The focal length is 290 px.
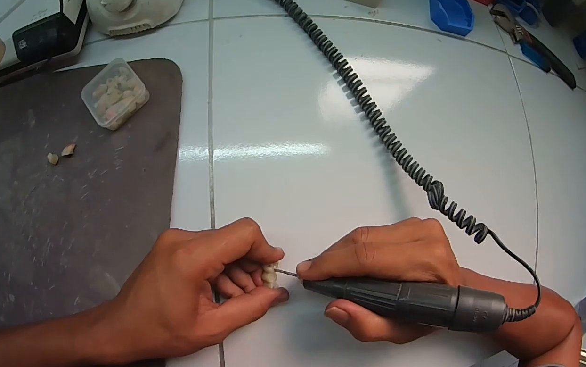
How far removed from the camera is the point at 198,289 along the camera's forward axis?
0.17 meters

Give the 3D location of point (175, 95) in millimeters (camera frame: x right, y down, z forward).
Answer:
(-104, -80, 236)

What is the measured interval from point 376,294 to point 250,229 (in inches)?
3.65

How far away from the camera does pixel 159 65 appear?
240 mm

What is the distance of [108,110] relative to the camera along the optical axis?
0.22 metres

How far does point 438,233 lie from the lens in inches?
7.24

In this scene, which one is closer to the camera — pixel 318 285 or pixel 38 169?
pixel 318 285

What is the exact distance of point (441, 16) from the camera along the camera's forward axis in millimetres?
273

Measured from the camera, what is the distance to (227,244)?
0.17 m

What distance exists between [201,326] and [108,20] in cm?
28.6

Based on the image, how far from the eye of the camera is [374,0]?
26.5cm

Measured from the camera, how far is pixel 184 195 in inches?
9.21

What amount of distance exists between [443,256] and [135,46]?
1.076 ft

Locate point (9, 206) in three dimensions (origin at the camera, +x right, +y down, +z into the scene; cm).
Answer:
(-31.1, 2.2, 20.4)

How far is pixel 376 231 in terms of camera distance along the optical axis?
0.19 metres

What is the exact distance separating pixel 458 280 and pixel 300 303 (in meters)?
0.13

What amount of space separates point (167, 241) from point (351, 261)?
119 millimetres

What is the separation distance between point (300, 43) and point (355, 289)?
8.73 inches

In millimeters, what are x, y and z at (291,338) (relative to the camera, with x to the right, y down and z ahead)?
(2, 136, 229)
